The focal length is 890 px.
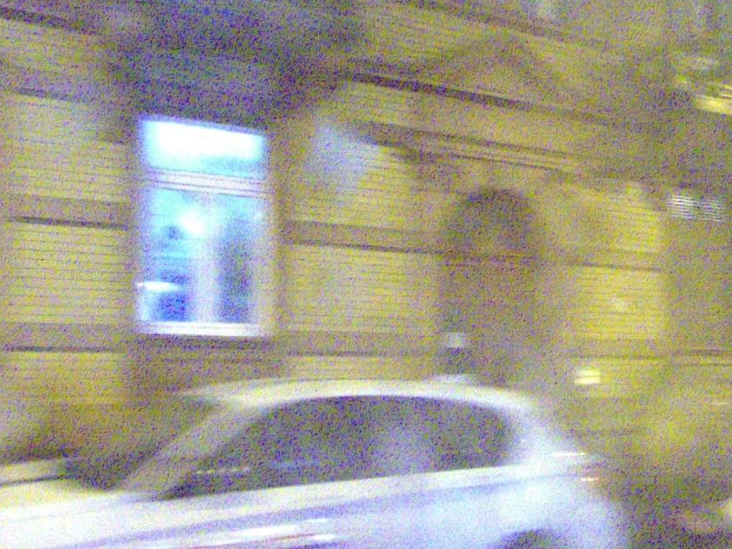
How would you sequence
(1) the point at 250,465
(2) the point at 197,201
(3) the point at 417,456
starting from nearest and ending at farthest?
(1) the point at 250,465 → (3) the point at 417,456 → (2) the point at 197,201

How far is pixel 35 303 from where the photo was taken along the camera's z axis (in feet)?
26.8

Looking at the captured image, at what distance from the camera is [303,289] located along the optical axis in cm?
915

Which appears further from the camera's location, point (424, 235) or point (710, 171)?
point (710, 171)

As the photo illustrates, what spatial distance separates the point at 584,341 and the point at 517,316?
3.24 feet

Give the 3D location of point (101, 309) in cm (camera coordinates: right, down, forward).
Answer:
(-233, 31, 835)

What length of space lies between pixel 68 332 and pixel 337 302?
2550 millimetres

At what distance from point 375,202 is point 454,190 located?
1012mm

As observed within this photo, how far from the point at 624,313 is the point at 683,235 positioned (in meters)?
1.57

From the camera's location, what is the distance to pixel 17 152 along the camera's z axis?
821cm

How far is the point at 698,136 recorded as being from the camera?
34.1 ft

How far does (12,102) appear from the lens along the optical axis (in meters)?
8.22

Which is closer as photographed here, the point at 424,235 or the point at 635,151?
the point at 424,235

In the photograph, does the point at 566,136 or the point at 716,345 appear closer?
the point at 566,136

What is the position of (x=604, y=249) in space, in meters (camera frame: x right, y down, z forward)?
(2.92, -0.30, 10.69)

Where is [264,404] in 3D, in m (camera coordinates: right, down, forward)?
(-0.49, 0.61, 4.42)

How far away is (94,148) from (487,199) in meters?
4.47

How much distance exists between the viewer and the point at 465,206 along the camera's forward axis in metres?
10.3

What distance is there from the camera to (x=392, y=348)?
9.50 m

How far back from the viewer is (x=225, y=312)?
358 inches

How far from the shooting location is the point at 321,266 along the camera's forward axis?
30.3 feet

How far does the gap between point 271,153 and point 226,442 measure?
5.21 metres

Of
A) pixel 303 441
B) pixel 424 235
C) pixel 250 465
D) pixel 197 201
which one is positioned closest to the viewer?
pixel 250 465
